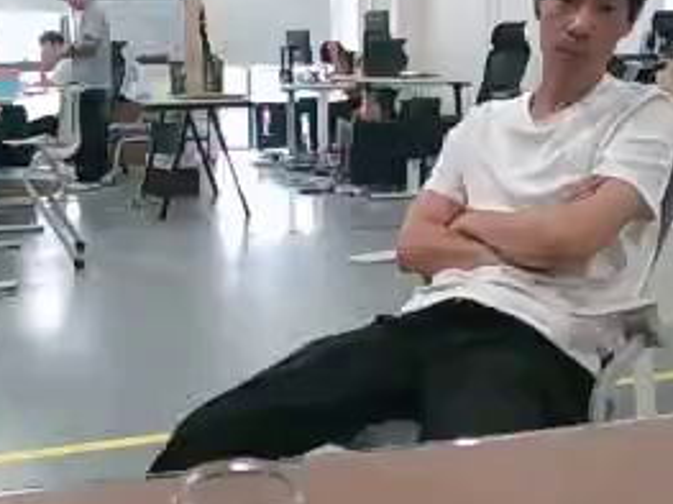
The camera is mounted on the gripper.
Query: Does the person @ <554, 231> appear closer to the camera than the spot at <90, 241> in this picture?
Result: Yes.
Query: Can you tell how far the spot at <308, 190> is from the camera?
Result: 714.6cm.
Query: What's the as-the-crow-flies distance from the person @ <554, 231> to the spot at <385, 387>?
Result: 36.1cm.
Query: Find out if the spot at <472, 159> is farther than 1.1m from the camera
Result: Yes.
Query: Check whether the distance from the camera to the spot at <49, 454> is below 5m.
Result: Yes.
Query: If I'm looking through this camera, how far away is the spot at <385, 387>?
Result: 158.0cm.
